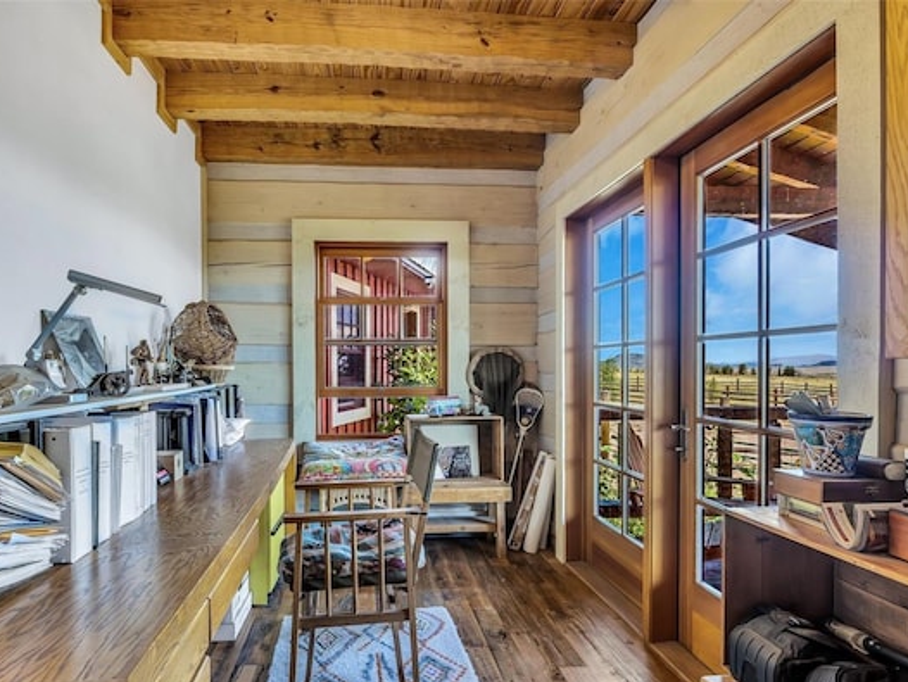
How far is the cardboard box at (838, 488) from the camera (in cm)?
100.5
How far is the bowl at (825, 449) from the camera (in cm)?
104.2
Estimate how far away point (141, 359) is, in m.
2.254
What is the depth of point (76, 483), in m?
1.145
